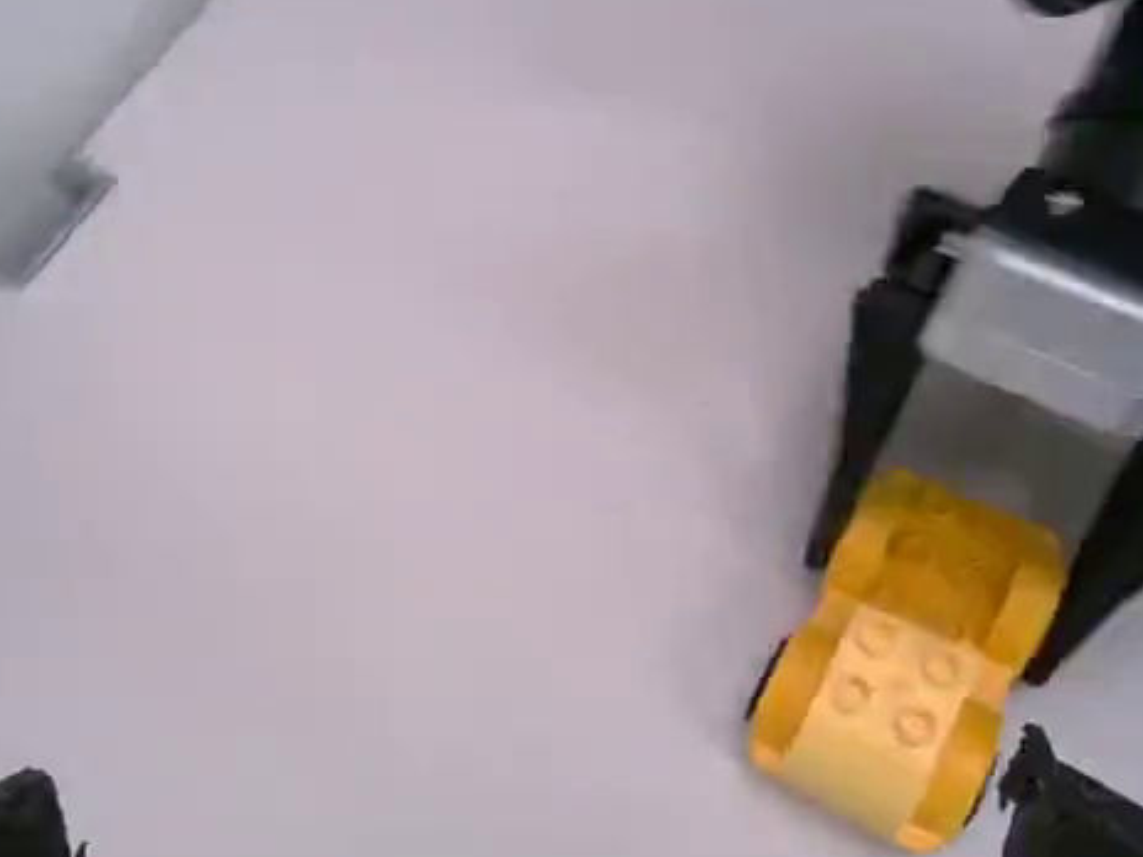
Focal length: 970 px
**Question:** The yellow block at pixel (875, 717) is how far from the camera, in mm?
**Answer:** Approximately 234 mm.

